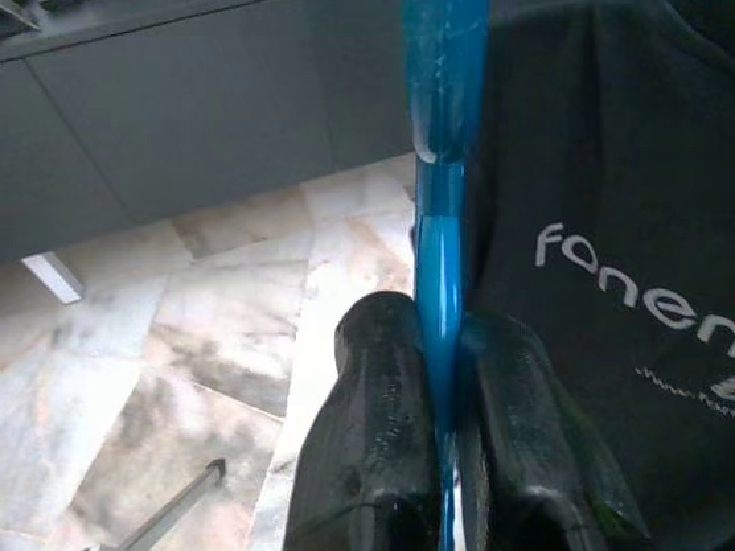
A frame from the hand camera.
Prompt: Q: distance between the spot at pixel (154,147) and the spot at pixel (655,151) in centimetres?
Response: 82.6 cm

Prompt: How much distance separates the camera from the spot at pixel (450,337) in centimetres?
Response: 9.1 cm

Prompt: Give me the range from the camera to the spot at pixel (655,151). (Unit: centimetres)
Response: 22.5 cm

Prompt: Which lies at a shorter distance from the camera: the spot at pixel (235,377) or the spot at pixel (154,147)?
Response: the spot at pixel (154,147)

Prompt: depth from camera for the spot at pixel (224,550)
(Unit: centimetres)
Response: 83.3 cm

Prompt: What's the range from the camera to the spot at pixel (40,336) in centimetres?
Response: 116.9 cm

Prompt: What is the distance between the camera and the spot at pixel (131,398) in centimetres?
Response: 103.6 cm

